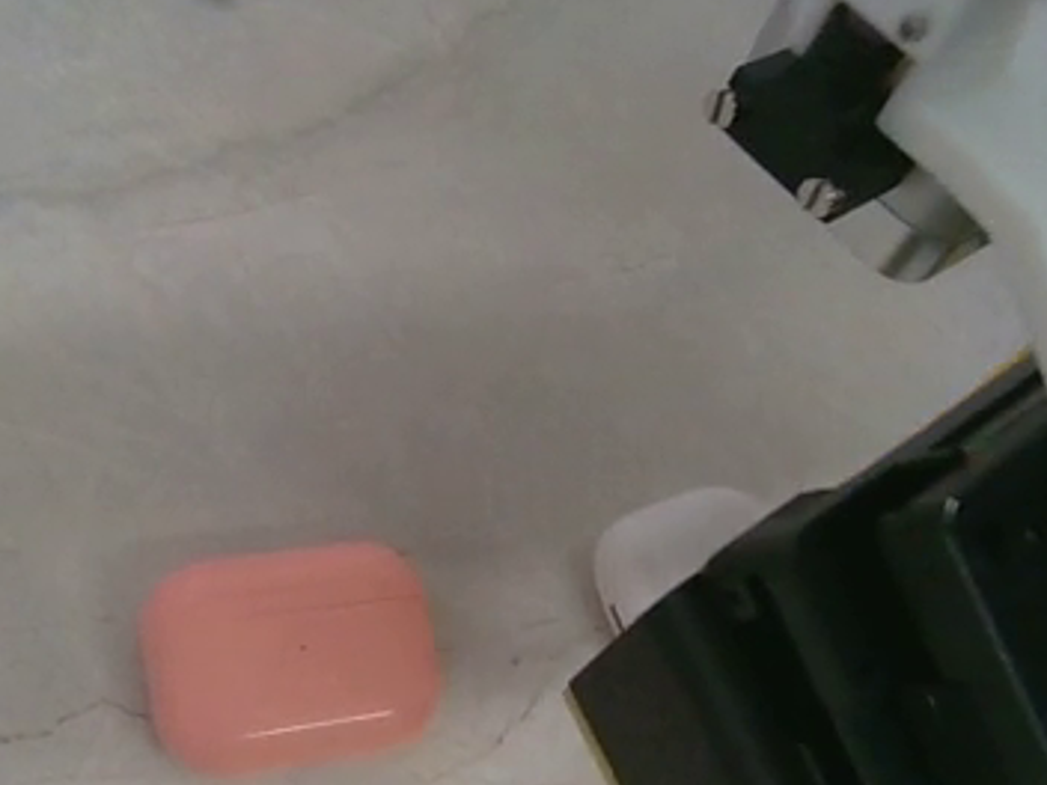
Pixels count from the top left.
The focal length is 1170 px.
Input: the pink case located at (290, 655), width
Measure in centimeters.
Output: 5.9
